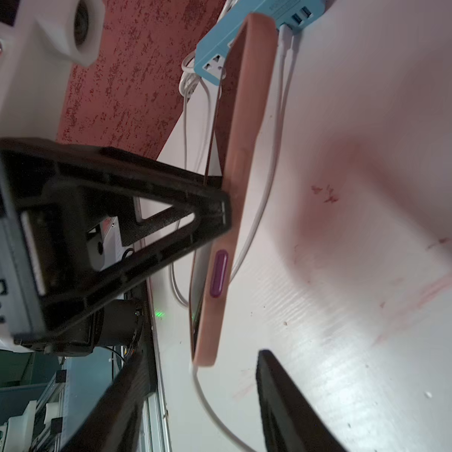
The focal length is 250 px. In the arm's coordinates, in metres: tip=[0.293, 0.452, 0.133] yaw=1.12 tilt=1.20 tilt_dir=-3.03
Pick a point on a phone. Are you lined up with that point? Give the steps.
Phone: pixel (251, 57)
Where the gripper would land if lowered straight down: (351, 362)
Error right in the picture: about 0.051 m (measured in the arm's xy plane; from this camera angle, the point appears left of the landing spot)
Error up in the picture: about 0.092 m
Picture right, in the arm's axes = (cos(yaw), sin(yaw)) = (cos(1.12), sin(1.12)) = (0.436, 0.900)
Picture up, in the arm's axes = (-sin(yaw), cos(yaw)) = (-0.900, 0.436)
Move = error right * picture right + error up * picture up = 0.051 * (0.436, 0.900) + 0.092 * (-0.900, 0.436) = (-0.061, 0.086) m
Target = tip + move = (0.293, 0.452) + (-0.061, 0.086) = (0.232, 0.538) m
Length of the move = sqrt((-0.061)^2 + 0.086^2) = 0.105 m
Lined up (within 0.02 m)? 0.105 >= 0.02, so no
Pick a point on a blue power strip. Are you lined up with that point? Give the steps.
Blue power strip: pixel (296, 14)
Where the gripper would land if lowered straight down: (351, 362)
Error right in the picture: about 0.030 m (measured in the arm's xy plane; from this camera angle, the point appears left of the landing spot)
Error up in the picture: about 0.272 m
Picture right, in the arm's axes = (cos(yaw), sin(yaw)) = (cos(1.12), sin(1.12)) = (0.436, 0.900)
Picture up, in the arm's axes = (-sin(yaw), cos(yaw)) = (-0.900, 0.436)
Move = error right * picture right + error up * picture up = 0.030 * (0.436, 0.900) + 0.272 * (-0.900, 0.436) = (-0.232, 0.146) m
Target = tip + move = (0.293, 0.452) + (-0.232, 0.146) = (0.061, 0.598) m
Length of the move = sqrt((-0.232)^2 + 0.146^2) = 0.274 m
Lined up (within 0.02 m)? 0.274 >= 0.02, so no
